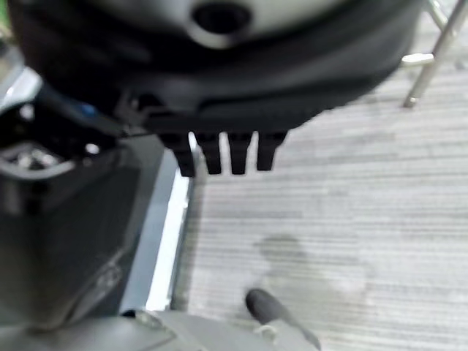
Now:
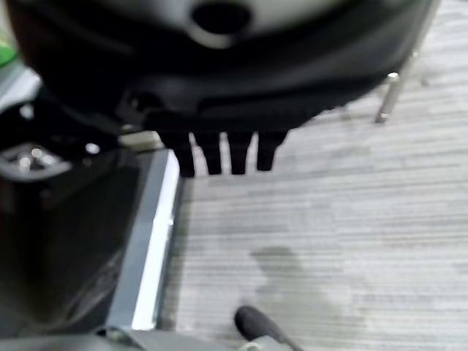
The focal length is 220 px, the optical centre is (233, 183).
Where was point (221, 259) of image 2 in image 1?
[234, 242]
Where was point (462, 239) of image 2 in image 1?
out of view
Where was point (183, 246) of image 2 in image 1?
[196, 228]
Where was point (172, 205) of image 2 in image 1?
[187, 188]
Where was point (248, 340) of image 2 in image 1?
[259, 321]
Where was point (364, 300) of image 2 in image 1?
[377, 289]
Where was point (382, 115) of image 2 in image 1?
[411, 99]
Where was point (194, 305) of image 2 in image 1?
[207, 284]
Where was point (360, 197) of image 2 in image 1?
[381, 186]
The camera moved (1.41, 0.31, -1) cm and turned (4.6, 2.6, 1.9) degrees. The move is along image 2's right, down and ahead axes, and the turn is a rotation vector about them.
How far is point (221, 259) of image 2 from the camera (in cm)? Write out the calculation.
Same point in image 1: (234, 242)
Lens distortion: small
With the camera's turn undone = (234, 242) rotated by (-4.6, -2.6, -1.9) degrees = (226, 262)
Disparity in x = 226 - 221 = 5 px, too small to triangulate
Depth: about 61.2 cm
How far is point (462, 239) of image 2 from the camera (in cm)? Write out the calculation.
Same point in image 1: out of view, so can't triangulate
Depth: about 52.9 cm
